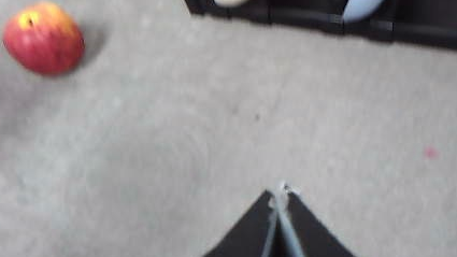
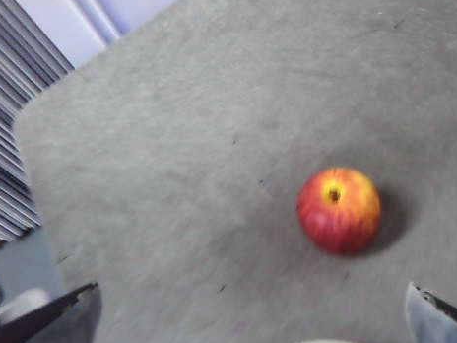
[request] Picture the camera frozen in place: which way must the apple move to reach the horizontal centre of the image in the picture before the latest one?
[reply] Right
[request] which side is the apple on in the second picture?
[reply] Right
